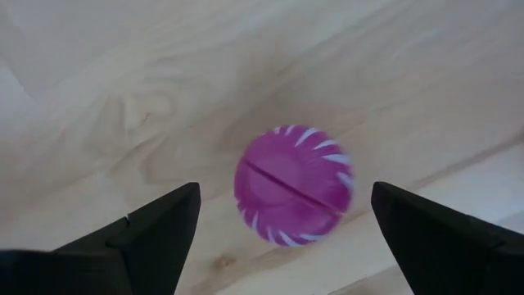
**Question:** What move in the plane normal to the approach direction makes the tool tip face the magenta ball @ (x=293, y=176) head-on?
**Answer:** Jog 0.002 meters right and 0.009 meters up.

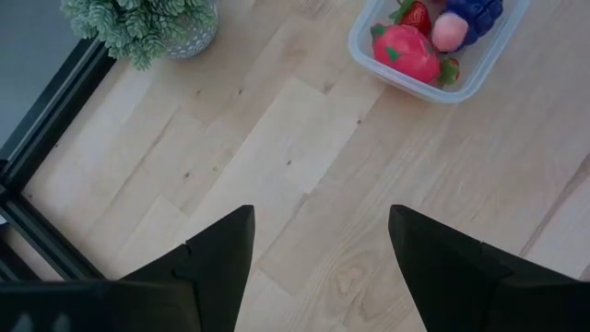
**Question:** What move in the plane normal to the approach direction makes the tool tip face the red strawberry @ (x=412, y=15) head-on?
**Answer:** Jog 0.101 meters right and 0.097 meters up.

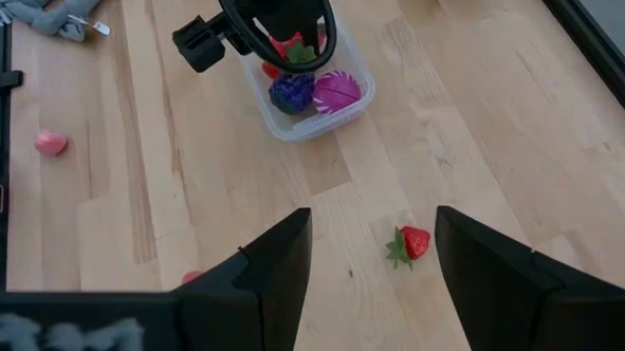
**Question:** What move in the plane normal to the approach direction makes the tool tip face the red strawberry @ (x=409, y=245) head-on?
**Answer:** Jog 0.055 meters right and 0.130 meters down.

